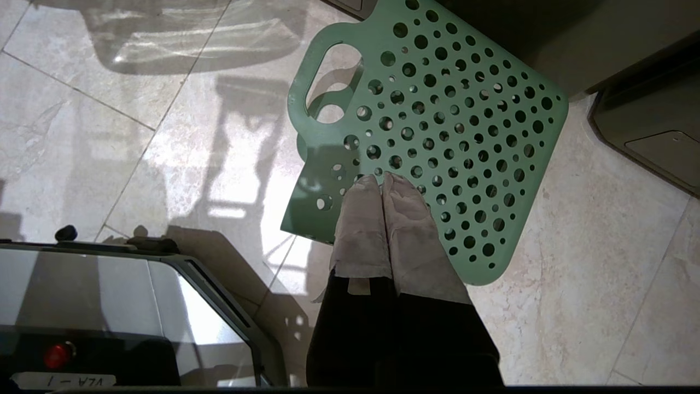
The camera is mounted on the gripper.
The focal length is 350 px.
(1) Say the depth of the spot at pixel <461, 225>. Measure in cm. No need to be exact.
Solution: 48 cm
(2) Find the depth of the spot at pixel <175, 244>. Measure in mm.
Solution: 620 mm
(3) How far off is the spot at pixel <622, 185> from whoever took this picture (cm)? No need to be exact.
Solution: 72 cm
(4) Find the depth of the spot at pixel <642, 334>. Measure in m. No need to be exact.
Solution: 0.70 m
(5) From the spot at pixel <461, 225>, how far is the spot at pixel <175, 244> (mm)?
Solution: 484 mm
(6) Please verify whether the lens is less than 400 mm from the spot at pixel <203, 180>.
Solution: no
